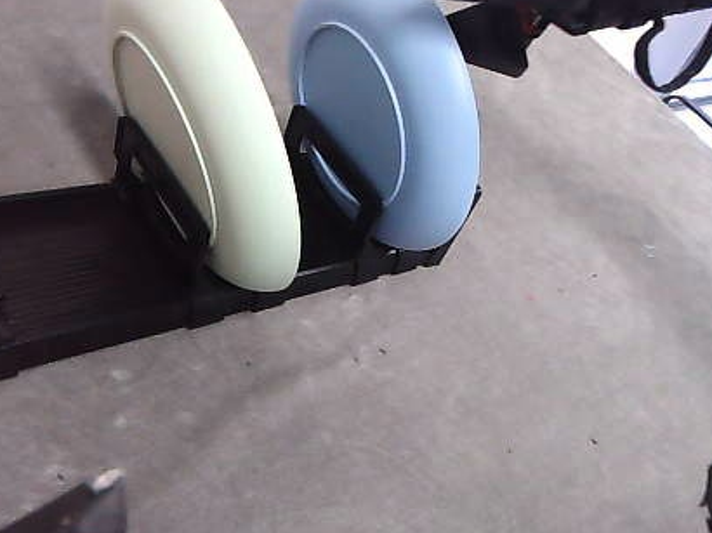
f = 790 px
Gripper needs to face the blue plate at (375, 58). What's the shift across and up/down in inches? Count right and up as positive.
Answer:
[-1.0, 1.7]
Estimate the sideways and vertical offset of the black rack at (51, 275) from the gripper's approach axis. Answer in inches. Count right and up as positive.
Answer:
[-8.6, -3.1]
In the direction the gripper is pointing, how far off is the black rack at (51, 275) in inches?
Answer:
13.3
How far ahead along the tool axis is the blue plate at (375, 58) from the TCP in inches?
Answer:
14.6
